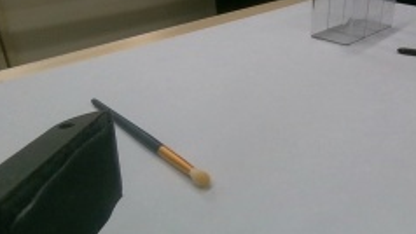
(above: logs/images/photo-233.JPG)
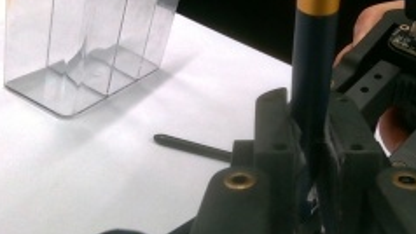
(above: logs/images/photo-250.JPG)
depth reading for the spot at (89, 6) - 24.4 centimeters
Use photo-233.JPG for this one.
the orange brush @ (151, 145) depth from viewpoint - 27.8 centimeters
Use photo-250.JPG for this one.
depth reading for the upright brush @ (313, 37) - 6.1 centimeters
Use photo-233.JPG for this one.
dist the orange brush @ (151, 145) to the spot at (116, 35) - 150.6 centimeters
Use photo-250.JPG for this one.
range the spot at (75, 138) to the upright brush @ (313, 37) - 23.9 centimeters
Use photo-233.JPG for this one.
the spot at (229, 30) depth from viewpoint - 52.5 centimeters
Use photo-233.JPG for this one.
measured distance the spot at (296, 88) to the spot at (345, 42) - 14.3 centimeters
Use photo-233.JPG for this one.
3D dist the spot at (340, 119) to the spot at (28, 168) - 27.0 centimeters
